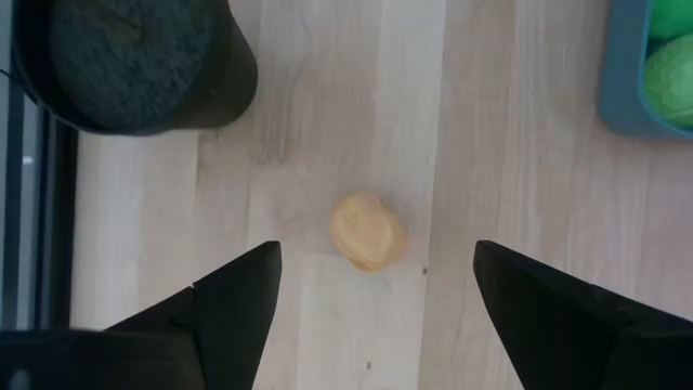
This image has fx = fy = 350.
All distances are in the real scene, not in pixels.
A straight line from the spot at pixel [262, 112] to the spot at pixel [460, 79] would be 14.7 centimetres long.
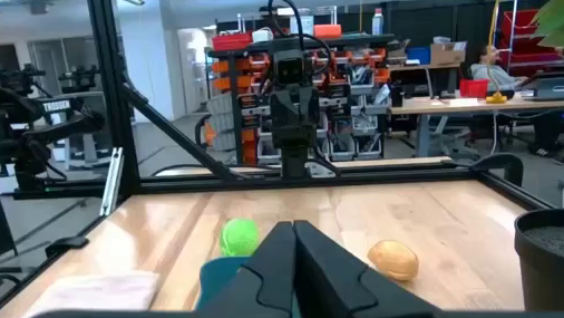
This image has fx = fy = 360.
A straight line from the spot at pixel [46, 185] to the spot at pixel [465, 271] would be 83.3 centimetres long.
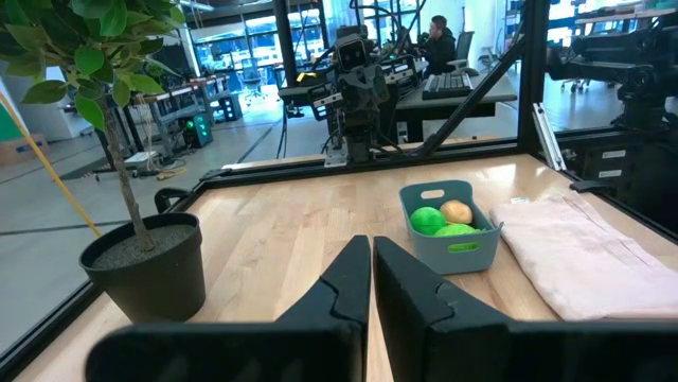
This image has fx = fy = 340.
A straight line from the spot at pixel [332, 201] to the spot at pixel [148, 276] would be 34.7 centimetres long.
